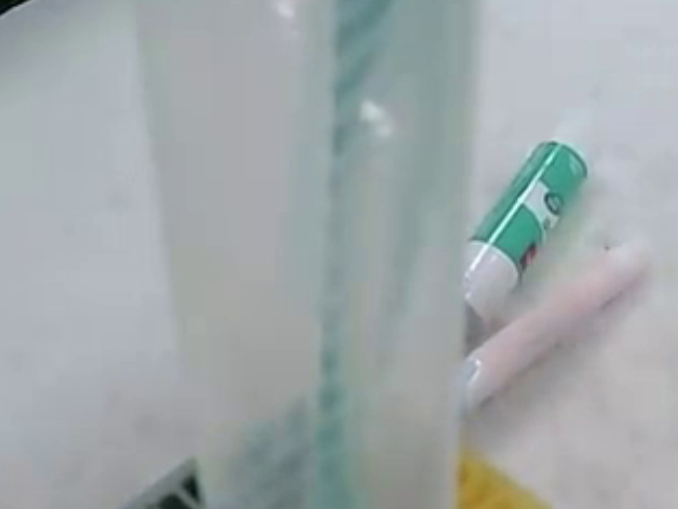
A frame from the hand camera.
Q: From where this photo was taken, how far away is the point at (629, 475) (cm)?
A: 24.8 centimeters
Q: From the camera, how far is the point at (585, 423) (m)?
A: 0.261 meters
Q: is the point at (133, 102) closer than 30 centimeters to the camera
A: nope
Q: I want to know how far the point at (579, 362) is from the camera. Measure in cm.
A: 27.4 centimeters
